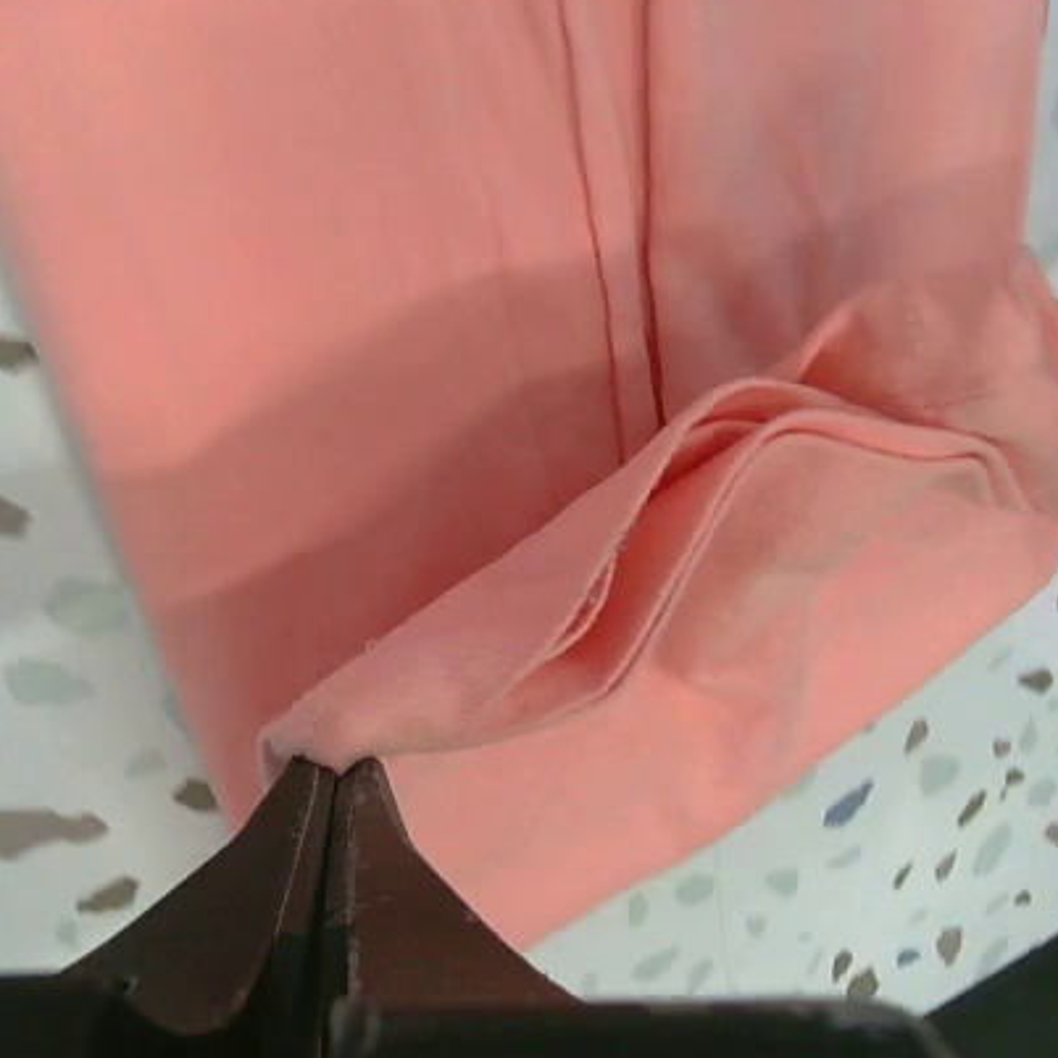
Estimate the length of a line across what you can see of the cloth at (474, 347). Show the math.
Physical span ~ 19.6 cm
Edge pixels: (104, 497), (1031, 122)
Span in pixels = sqrt((1031 - 104)**2 + (497 - 122)**2) = 1000 px
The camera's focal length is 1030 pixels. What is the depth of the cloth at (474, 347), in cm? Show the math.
Depth = focal length * physical span / span in pixels = 1030 * 19.6 / 1000 = 20.2 cm
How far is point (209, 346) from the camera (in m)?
0.18
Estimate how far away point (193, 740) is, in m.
0.21
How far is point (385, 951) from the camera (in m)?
0.08
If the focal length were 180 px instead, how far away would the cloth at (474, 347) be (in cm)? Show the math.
Depth = focal length * physical span / span in pixels = 180 * 19.6 / 1000 = 3.5 cm
